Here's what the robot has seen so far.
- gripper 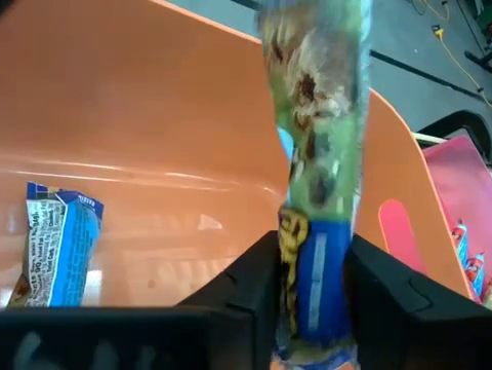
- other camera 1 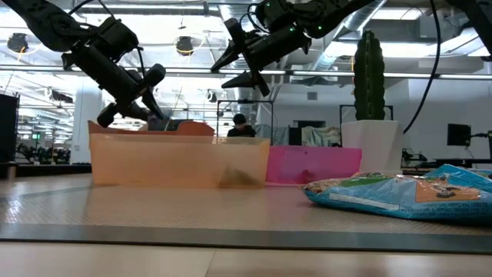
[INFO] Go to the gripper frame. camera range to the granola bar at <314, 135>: 0.077 meters
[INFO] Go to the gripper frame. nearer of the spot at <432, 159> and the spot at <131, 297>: The spot at <131, 297>
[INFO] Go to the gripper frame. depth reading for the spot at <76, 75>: 0.141 meters
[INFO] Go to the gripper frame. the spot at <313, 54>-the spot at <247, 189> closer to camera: The spot at <313, 54>
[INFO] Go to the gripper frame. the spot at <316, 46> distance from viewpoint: 0.075 meters
